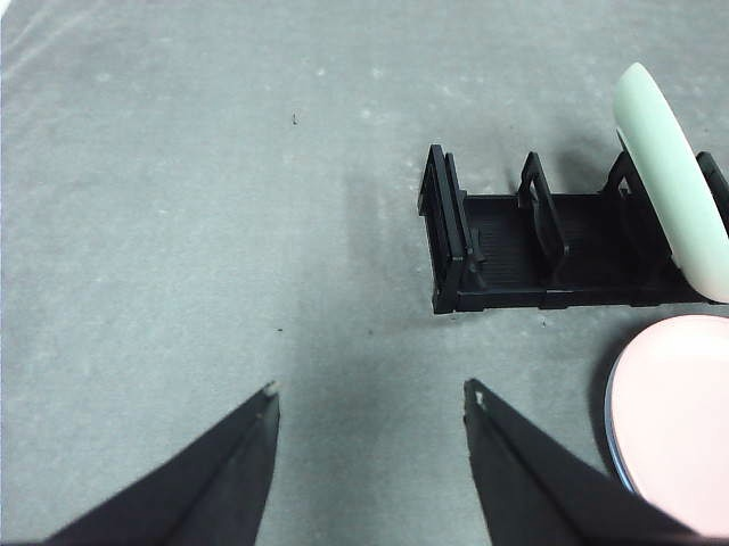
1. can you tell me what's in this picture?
a black rack holding a pale green plate sits on a grey surface, with a pink plate lying nearby and two dark gripper fingers at the bottom edge.
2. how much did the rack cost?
i can't tell its price from a photo.
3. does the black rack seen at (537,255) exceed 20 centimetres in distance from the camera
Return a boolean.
True
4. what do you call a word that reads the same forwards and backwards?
a palindrome
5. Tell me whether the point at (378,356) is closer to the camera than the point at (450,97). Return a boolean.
True
